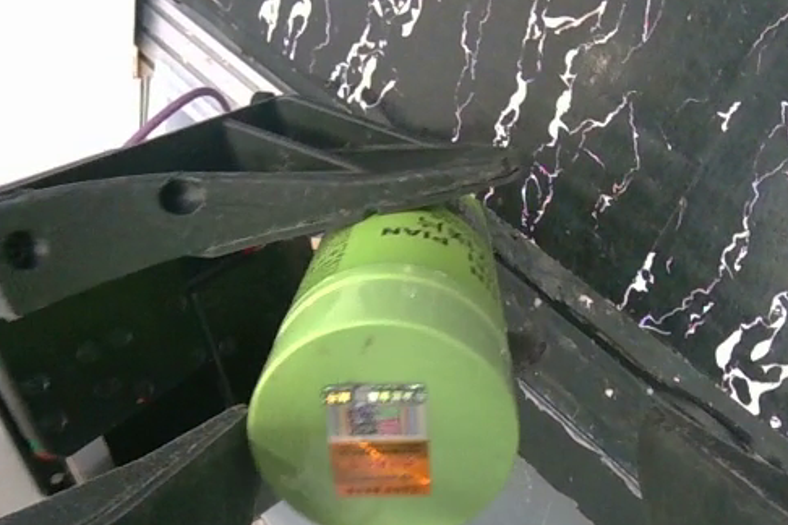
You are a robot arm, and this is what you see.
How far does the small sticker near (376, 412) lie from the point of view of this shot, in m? About 0.126 meters
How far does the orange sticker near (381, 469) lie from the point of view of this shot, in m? About 0.131 meters
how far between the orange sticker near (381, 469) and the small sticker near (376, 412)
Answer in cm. About 1.2 centimeters
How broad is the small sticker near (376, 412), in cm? About 1.8 centimeters
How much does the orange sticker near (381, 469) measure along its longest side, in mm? About 18 millimeters
